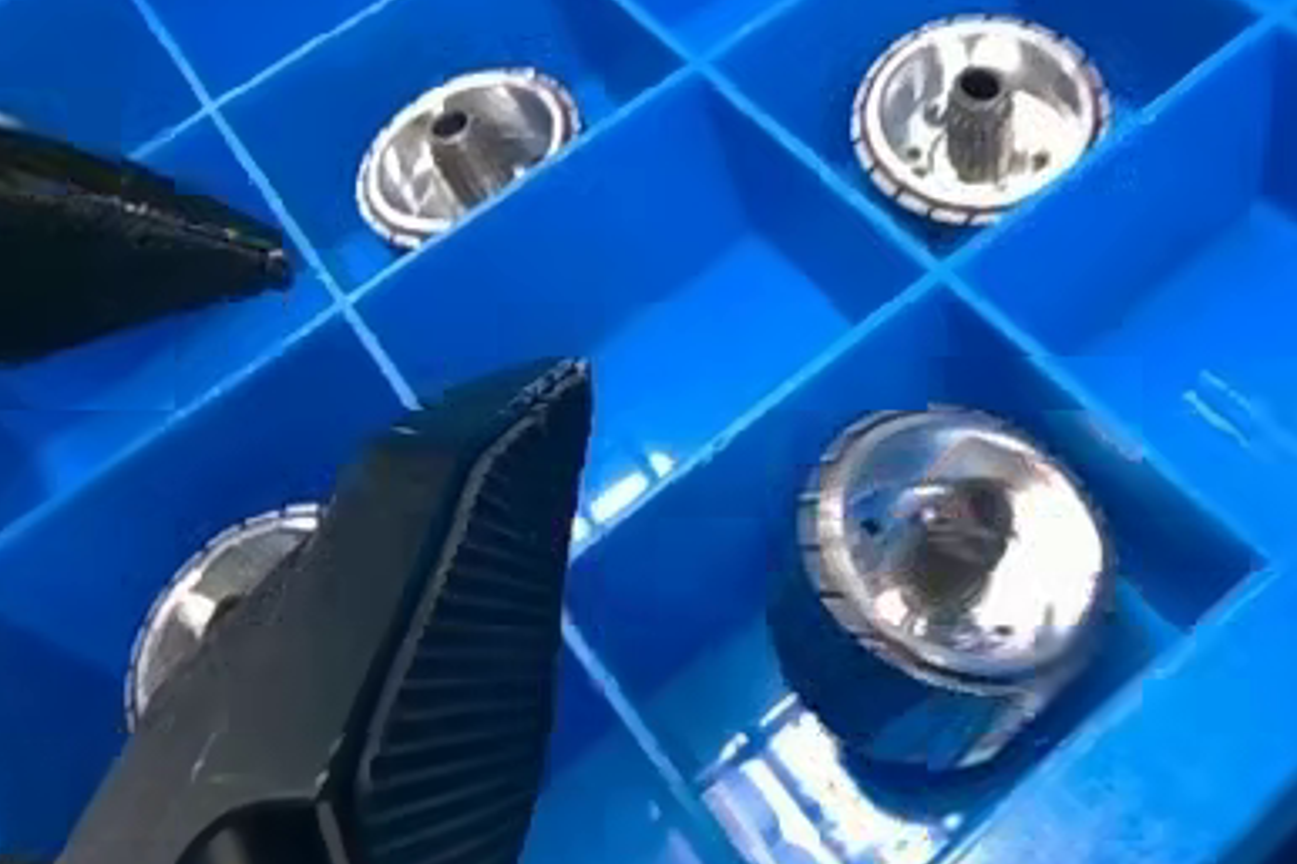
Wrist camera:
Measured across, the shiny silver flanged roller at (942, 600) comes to 4 cm.
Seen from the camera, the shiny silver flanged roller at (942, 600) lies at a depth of 14 cm.
